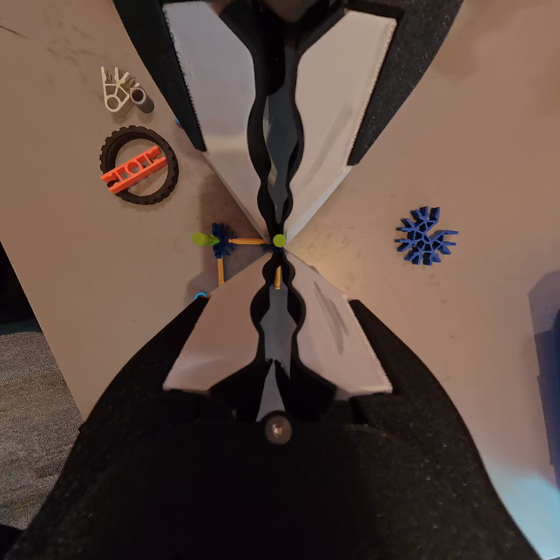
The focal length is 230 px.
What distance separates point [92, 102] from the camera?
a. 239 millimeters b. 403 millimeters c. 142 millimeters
c. 142 millimeters
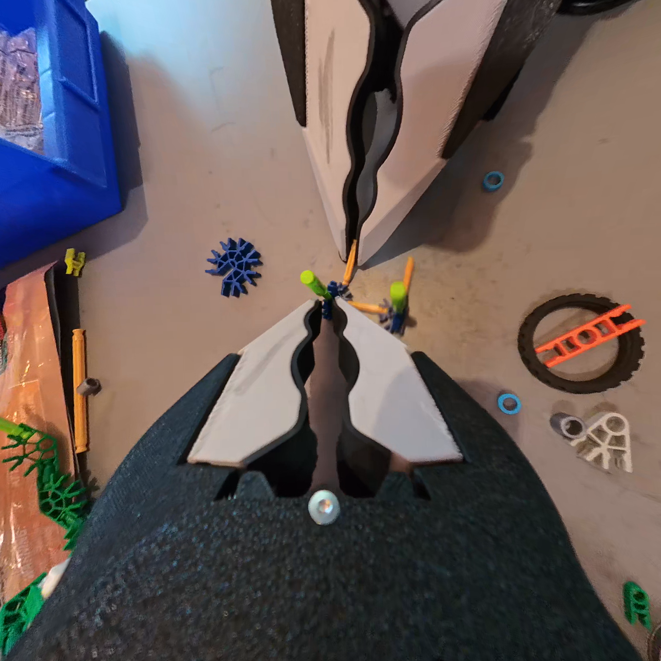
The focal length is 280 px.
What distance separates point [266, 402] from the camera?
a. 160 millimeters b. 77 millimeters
b. 77 millimeters
